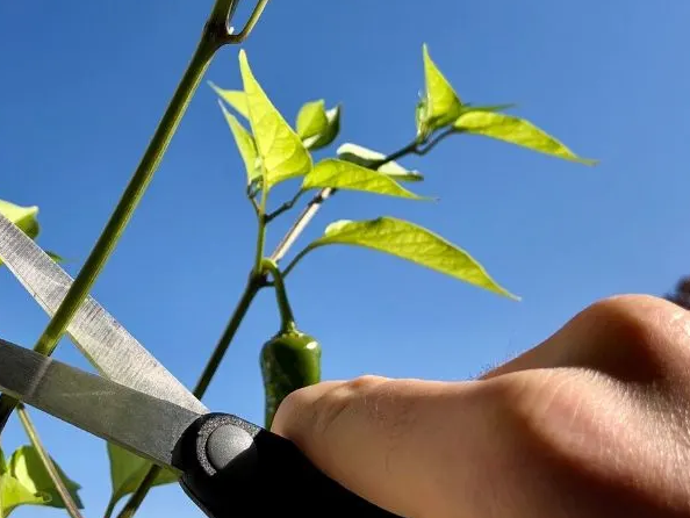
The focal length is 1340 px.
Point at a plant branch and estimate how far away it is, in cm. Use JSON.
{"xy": [55, 477], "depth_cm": 32.5}
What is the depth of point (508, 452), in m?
0.23
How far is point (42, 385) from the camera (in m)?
0.28
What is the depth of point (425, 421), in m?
0.25
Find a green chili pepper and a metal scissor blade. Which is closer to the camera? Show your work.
Green chili pepper: pixel (286, 353), depth ≈ 37.0 cm
Metal scissor blade: pixel (51, 293), depth ≈ 33.6 cm
Compare the depths: 33.6 < 37.0
Closer to the camera: metal scissor blade
